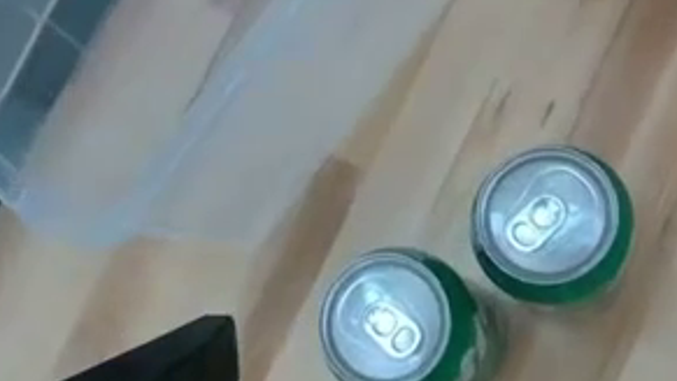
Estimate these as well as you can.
(1) I'm wondering whether the can located at column 552, row 210 is less wide than 0.029 metres.
Solution: No.
(2) i need the depth for the can located at column 552, row 210
Round it.
Solution: About 0.29 metres.
